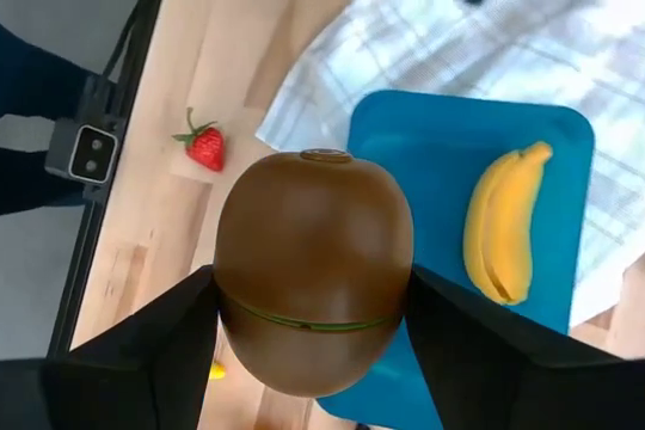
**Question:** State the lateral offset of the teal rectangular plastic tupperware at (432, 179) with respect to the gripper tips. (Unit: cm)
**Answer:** 10.0 centimeters to the right, approximately.

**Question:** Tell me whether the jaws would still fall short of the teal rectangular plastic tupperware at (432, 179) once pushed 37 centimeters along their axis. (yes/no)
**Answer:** no

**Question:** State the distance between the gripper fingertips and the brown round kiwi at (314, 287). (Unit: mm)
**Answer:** The brown round kiwi at (314, 287) is 26 millimeters away.

